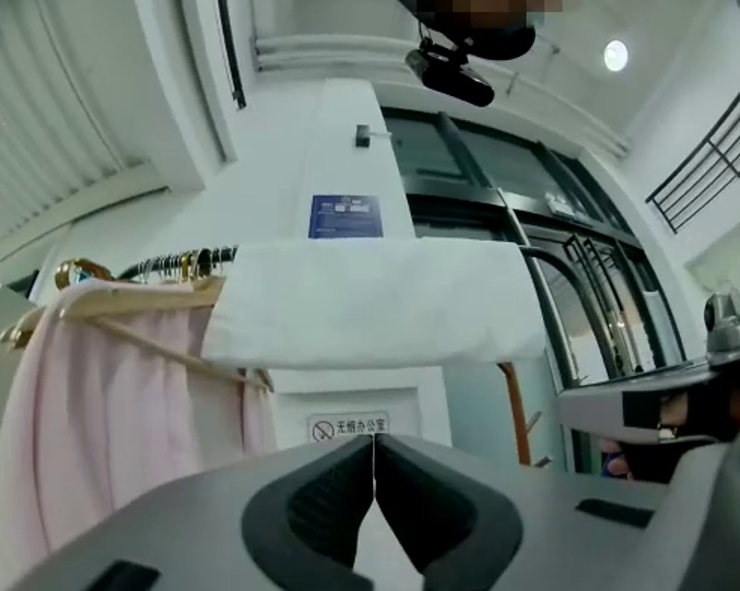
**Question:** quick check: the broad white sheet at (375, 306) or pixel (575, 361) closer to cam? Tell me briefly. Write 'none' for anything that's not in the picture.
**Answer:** The broad white sheet at (375, 306) is nearer the lens.

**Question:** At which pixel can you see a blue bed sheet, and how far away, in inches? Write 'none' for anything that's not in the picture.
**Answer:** none

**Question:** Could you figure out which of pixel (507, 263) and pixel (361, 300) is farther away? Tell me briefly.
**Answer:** My answer is pixel (507, 263).

